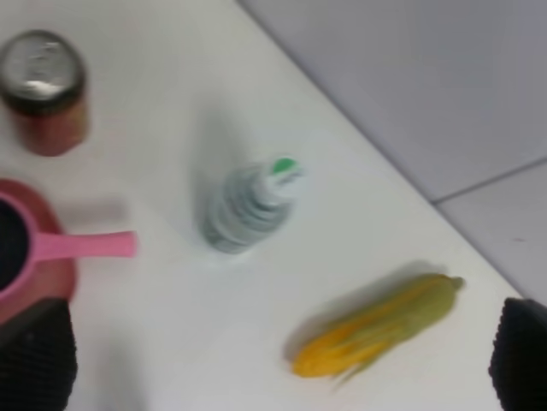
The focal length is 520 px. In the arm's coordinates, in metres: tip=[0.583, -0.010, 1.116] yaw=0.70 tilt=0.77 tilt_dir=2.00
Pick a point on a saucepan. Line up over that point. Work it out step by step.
Saucepan: at (82, 245)
Where the gripper would land: (155, 379)
Gap right in the picture: about -0.065 m
Gap up in the picture: about 0.086 m
Picture right, in the arm's axes = (cos(yaw), sin(yaw)) = (cos(0.70), sin(0.70)) = (0.765, 0.644)
Picture up, in the arm's axes = (-sin(yaw), cos(yaw)) = (-0.644, 0.765)
Move = gap right * picture right + gap up * picture up = -0.065 * (0.765, 0.644) + 0.086 * (-0.644, 0.765) = (-0.105, 0.024) m
New position = tip + move = (0.583, -0.010) + (-0.105, 0.024) = (0.478, 0.014) m
Distance to move = sqrt((-0.105)^2 + 0.024^2) = 0.108 m
Lined up to begin with (within 0.02 m)? 0.108 >= 0.02, so no
